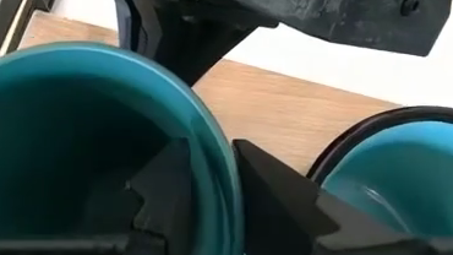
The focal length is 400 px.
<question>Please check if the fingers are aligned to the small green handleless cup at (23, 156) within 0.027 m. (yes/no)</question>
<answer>no</answer>
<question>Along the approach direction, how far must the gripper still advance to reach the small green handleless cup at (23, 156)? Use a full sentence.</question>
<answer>In the pointing direction, the distance still to close between the jaws and the small green handleless cup at (23, 156) is 0.019 m.</answer>
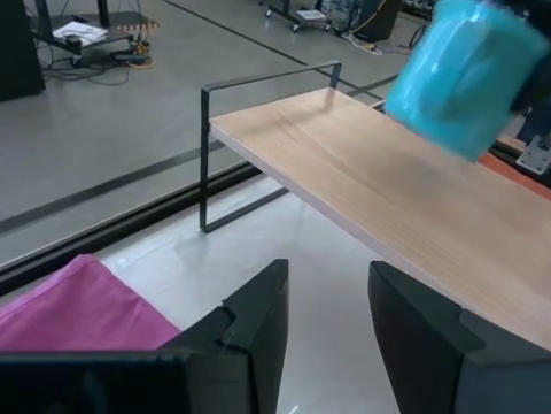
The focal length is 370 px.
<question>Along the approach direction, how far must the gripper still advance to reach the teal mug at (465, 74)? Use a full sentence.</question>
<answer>In the pointing direction, the distance still to close between the jaws and the teal mug at (465, 74) is 0.171 m.</answer>
